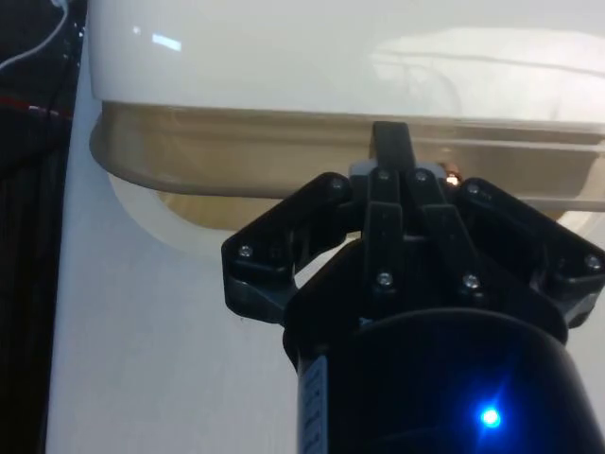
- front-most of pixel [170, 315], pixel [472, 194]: Pixel [472, 194].
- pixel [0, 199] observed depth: 1.191 meters.
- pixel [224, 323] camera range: 0.580 meters.
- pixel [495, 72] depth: 0.254 meters.
